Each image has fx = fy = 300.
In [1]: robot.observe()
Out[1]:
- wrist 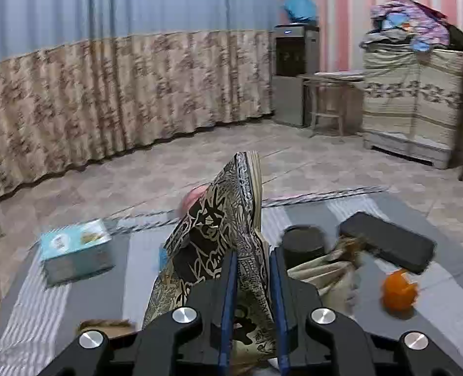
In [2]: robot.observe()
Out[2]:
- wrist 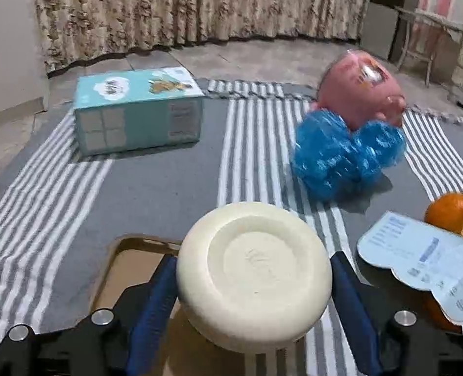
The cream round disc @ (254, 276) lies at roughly 0.10m from the camera.
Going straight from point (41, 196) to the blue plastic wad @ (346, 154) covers 0.22m.
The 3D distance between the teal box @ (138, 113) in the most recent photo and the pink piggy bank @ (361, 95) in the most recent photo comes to 0.19m.
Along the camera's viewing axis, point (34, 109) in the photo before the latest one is 1.78m out.
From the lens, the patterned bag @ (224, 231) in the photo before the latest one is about 0.13m away.
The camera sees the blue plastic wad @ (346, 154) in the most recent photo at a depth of 0.19m.
